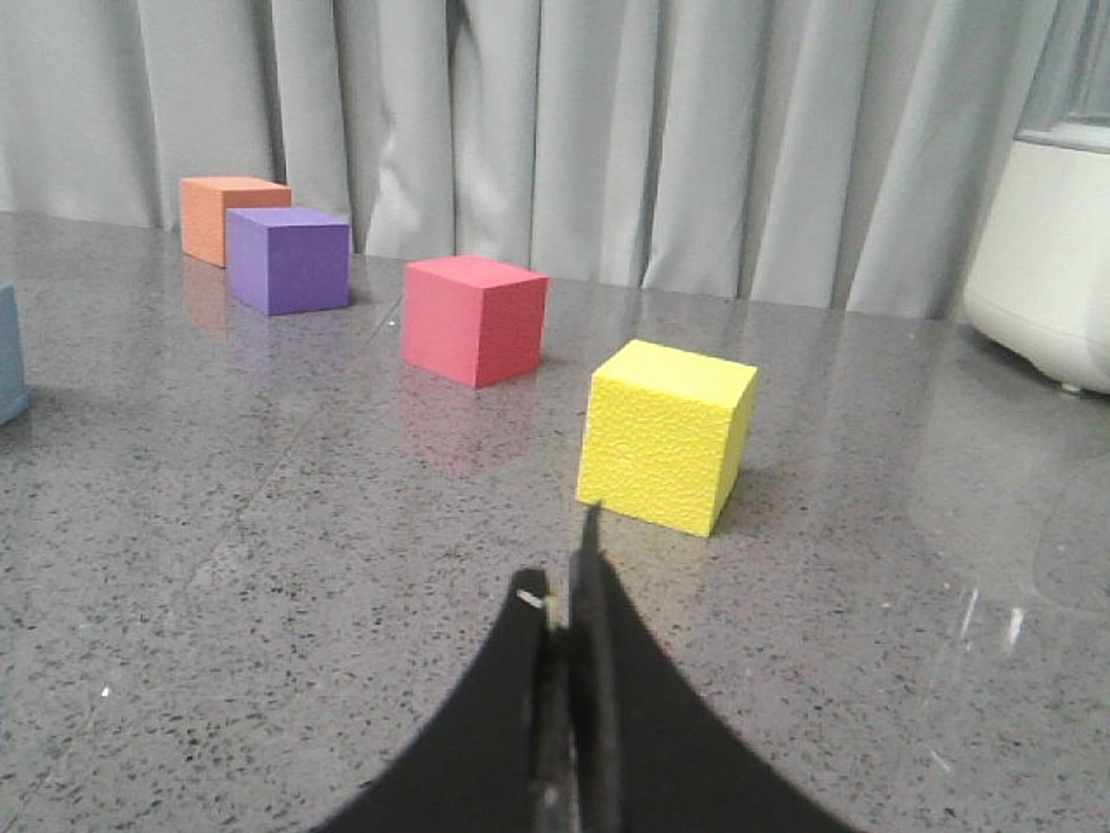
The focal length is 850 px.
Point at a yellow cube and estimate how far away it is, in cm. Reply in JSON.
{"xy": [668, 417], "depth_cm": 34.5}
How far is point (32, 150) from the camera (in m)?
0.748
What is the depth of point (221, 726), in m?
0.232
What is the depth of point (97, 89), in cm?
73.1
